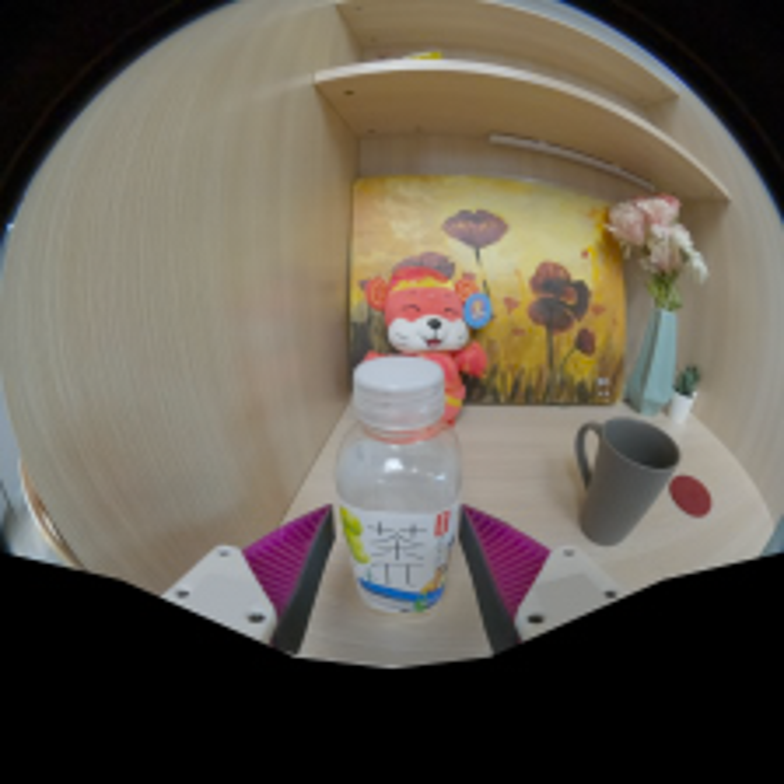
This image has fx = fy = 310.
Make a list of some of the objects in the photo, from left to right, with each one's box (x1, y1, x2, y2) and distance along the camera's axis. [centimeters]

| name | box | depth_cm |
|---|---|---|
| yellow flower painting | [350, 175, 626, 406] | 43.3 |
| red plush toy | [364, 252, 486, 424] | 38.0 |
| gray mug | [574, 416, 679, 546] | 22.5 |

